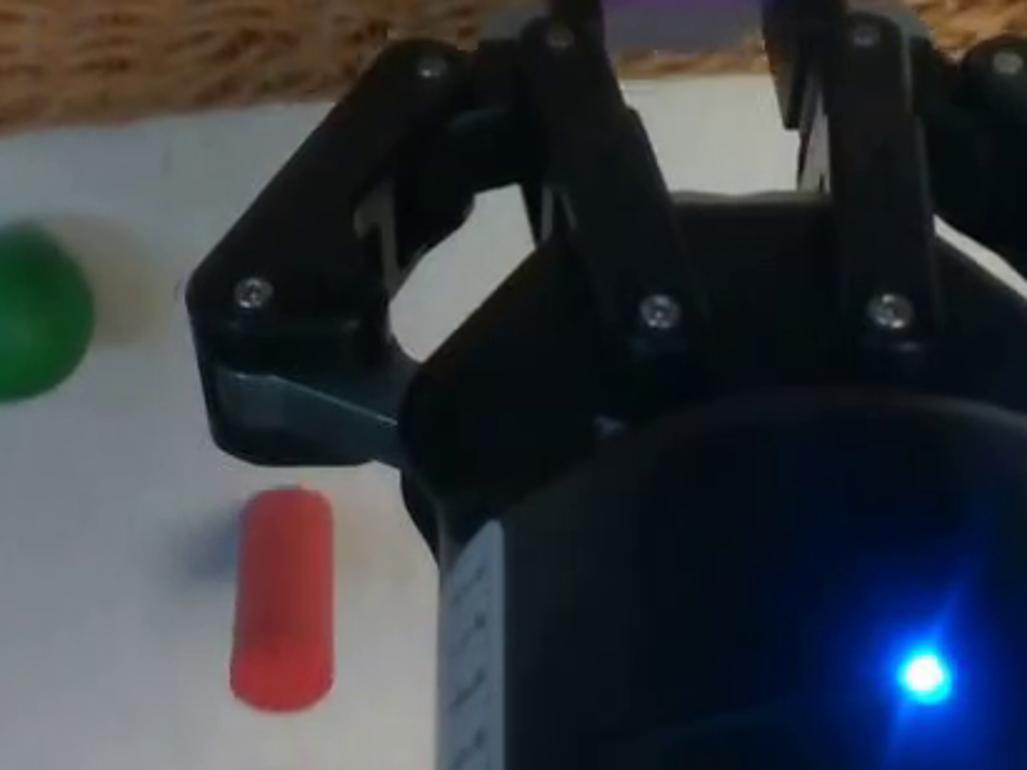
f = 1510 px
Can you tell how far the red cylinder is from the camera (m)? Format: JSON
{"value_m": 0.420}
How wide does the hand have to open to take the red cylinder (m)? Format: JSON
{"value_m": 0.027}
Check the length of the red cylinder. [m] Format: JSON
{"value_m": 0.065}
